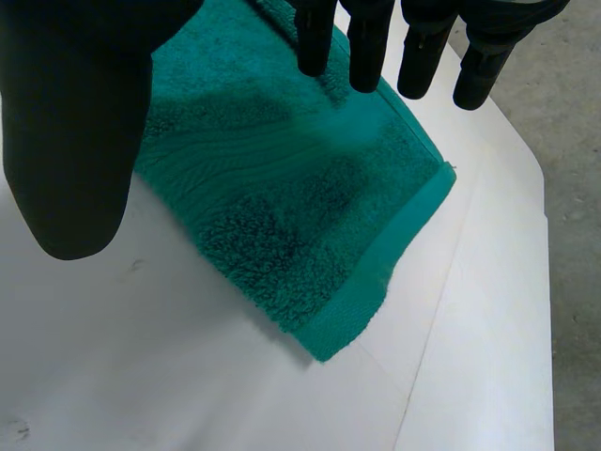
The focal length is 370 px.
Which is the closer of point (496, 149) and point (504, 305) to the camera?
point (504, 305)

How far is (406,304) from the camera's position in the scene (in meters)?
0.21

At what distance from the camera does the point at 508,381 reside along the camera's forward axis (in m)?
0.24

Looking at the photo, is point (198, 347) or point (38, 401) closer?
point (38, 401)

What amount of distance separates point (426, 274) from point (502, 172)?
0.27m

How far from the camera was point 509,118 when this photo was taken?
58.1 centimetres

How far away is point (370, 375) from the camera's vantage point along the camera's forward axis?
0.577ft

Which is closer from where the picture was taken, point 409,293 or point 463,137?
point 409,293

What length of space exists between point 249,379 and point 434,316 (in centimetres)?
13.4

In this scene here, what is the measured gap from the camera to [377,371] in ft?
0.59

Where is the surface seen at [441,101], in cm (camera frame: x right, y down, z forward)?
(16.2, -13.5, 41.2)

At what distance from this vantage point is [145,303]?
12.9cm

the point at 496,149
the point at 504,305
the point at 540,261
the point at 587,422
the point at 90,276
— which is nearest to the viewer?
the point at 90,276

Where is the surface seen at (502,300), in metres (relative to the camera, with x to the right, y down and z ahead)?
(0.163, 0.062, 0.291)

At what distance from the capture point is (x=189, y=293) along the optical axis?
0.461 feet

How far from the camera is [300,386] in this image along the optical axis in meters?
0.15

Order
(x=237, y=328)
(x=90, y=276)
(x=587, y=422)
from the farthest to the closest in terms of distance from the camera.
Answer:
(x=587, y=422) → (x=237, y=328) → (x=90, y=276)

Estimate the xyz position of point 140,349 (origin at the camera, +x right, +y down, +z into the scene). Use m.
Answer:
(-0.052, 0.042, 0.122)

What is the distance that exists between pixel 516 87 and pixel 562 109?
73mm

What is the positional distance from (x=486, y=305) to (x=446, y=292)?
0.05 metres

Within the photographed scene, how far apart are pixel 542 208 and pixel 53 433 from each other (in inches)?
21.27

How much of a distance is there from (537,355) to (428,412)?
0.15 m

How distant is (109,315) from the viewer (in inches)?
4.76
